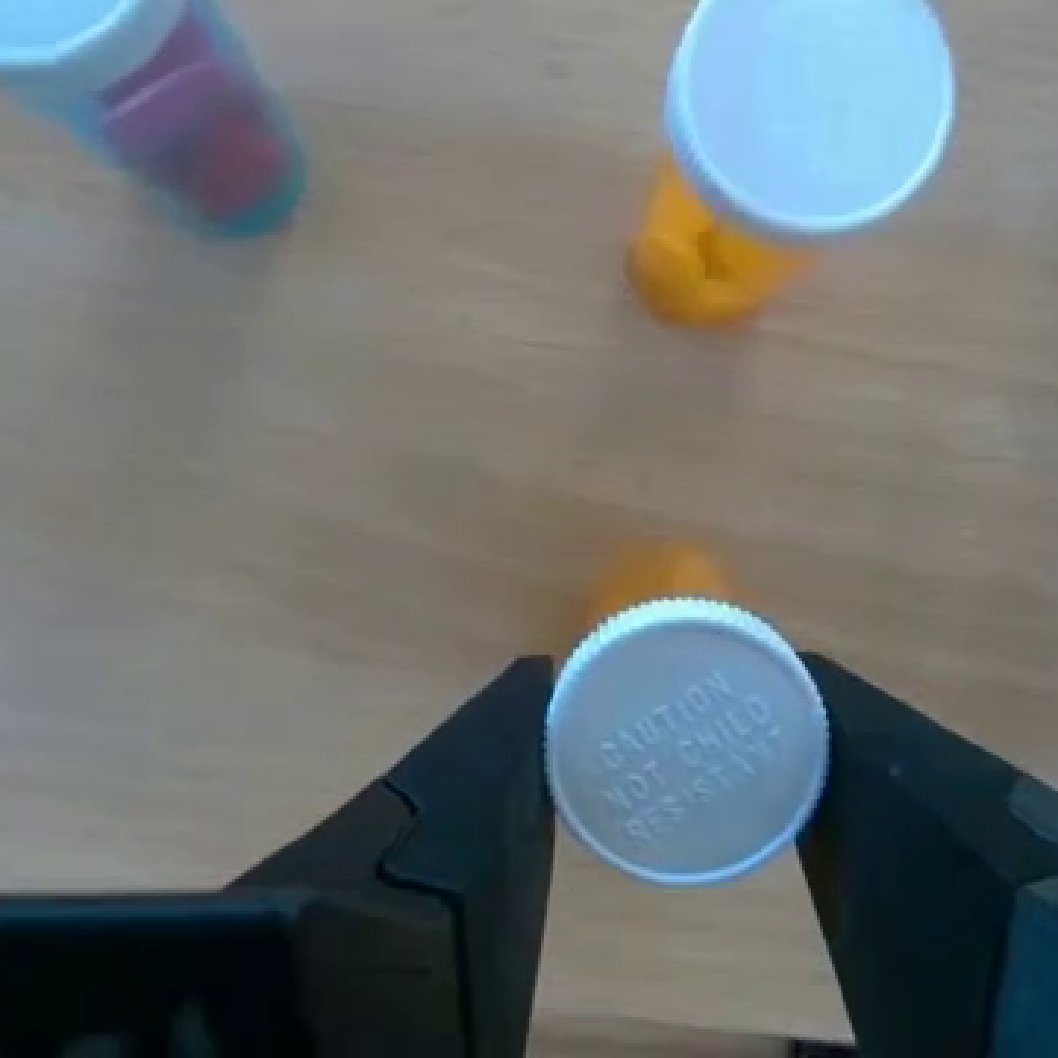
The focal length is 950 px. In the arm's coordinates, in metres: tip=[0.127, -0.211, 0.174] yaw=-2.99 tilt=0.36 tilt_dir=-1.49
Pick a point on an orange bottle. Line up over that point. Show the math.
Orange bottle: pixel (765, 160)
Going straight down, the gripper lands at: (682, 692)
Gap right in the picture ≈ 0.005 m
Gap up in the picture ≈ 0.052 m
Picture right, in the arm's axes = (cos(yaw), sin(yaw)) = (cos(-2.99), sin(-2.99)) = (-0.989, -0.151)
Picture up, in the arm's axes = (-sin(yaw), cos(yaw)) = (0.151, -0.989)
Move = gap right × picture right + gap up × picture up = 0.005 × (-0.989, -0.151) + 0.052 × (0.151, -0.989) = (0.003, -0.052) m
Goal = tip + move = (0.127, -0.211) + (0.003, -0.052) = (0.130, -0.263) m
Distance to move = √(0.003² + (-0.052)²) = 0.052 m
Lined up to begin with (within 0.02 m)? 0.052 ≥ 0.02, so no
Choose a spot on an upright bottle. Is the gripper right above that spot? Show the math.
Upright bottle: pixel (689, 745)
Going straight down, the gripper lands at: (682, 692)
Gap right in the picture ≈ -0.001 m
Gap up in the picture ≈ -0.001 m
Picture right, in the arm's axes = (cos(yaw), sin(yaw)) = (cos(-2.99), sin(-2.99)) = (-0.989, -0.151)
Picture up, in the arm's axes = (-sin(yaw), cos(yaw)) = (0.151, -0.989)
Move = gap right × picture right + gap up × picture up = -0.001 × (-0.989, -0.151) + (-0.001) × (0.151, -0.989) = (0.001, 0.001) m
Goal = tip + move = (0.127, -0.211) + (0.001, 0.001) = (0.128, -0.210) m
Distance to move = √(0.001² + 0.001²) = 0.001 m
Lined up (within 0.02 m)? 0.001 < 0.02, so yes
